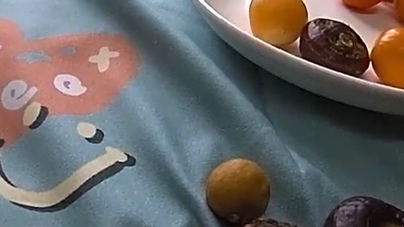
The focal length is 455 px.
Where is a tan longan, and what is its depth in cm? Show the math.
Location: (237, 190)
Edges: (207, 205), (268, 177)
Size in the image = sqrt((268 - 207)^2 + (205 - 177)^2) = 67 px
Physical size: about 2.8 cm
Distance = focal length * physical size / size in the image = 455 * 2.8 / 67 = 19.0 cm
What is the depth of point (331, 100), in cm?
25.1
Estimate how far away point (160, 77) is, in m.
0.25
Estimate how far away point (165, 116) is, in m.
0.23
